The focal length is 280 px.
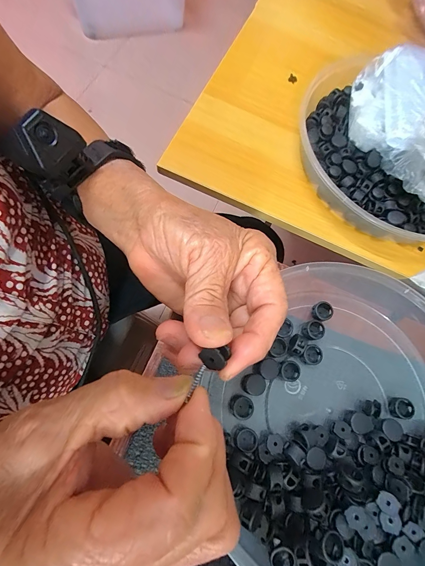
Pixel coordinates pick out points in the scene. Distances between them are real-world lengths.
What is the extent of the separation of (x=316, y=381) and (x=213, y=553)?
16.2 centimetres

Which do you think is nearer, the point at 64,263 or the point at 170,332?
the point at 170,332

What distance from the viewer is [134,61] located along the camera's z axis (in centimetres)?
110.7

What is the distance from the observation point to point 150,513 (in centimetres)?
8.0

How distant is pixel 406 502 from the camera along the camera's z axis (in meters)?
0.180

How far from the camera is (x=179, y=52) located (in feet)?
3.730

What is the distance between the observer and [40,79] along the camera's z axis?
240 mm

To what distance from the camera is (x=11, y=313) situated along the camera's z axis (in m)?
0.225

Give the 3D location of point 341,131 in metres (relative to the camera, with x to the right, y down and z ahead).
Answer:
(0.146, -0.168, 0.322)

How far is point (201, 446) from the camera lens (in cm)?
9.7

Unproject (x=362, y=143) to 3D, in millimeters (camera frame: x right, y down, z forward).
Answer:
(161, -147, 305)

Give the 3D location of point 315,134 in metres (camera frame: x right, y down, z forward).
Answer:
(0.118, -0.166, 0.325)

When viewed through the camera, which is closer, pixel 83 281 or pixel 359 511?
pixel 359 511

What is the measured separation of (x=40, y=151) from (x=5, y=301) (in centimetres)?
12.0

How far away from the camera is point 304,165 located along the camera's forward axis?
0.320 metres

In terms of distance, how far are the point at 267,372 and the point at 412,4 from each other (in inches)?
23.19

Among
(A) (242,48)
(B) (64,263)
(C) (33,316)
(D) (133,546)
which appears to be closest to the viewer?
(D) (133,546)

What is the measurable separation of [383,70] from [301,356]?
32.1 centimetres

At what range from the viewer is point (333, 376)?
23.7 centimetres

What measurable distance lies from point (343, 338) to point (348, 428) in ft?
0.252

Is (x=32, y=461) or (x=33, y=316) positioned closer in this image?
(x=32, y=461)

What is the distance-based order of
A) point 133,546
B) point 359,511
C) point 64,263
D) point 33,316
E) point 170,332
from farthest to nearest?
point 64,263
point 33,316
point 359,511
point 170,332
point 133,546
